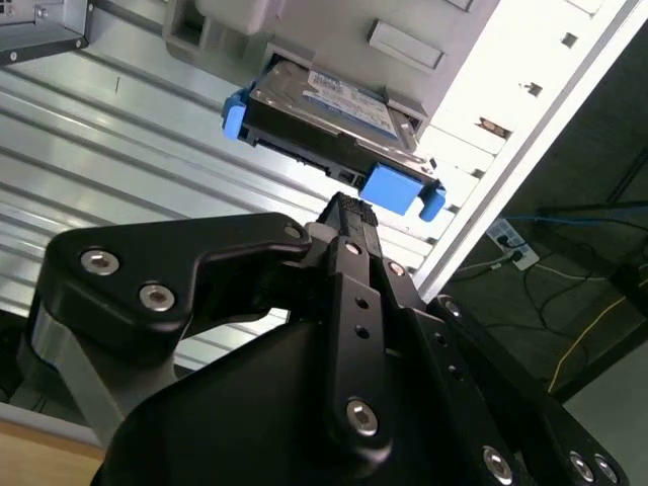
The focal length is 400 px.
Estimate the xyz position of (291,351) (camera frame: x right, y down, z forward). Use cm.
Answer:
(-0.7, 2.3, 8.3)

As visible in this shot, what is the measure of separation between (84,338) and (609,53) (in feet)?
1.265

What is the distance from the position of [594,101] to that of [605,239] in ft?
1.503

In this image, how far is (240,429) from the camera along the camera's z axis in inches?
2.46

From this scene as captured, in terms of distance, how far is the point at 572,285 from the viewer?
55.57 inches

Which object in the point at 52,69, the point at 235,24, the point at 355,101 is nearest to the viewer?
the point at 235,24

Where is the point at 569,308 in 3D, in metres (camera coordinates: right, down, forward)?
(0.912, 0.252, 1.467)

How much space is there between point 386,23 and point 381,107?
0.065 m

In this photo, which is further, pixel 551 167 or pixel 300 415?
pixel 551 167

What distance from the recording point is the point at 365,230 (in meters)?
0.152

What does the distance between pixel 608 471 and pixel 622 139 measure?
1.367 metres

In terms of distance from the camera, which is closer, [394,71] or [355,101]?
[355,101]

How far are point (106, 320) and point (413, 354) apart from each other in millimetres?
65

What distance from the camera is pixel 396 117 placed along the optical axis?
27.2 centimetres

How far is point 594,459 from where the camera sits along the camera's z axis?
0.086 metres

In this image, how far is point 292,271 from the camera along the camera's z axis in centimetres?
11.1

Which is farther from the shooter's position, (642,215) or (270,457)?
(642,215)

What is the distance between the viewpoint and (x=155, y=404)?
6.0cm

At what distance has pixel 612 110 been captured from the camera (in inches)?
43.32

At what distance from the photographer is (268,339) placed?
0.084 metres

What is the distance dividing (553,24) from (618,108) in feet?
3.431

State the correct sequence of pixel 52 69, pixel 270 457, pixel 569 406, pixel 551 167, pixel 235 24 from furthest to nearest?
1. pixel 569 406
2. pixel 551 167
3. pixel 52 69
4. pixel 235 24
5. pixel 270 457

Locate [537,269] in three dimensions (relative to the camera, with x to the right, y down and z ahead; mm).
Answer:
(746, 103, 1385)
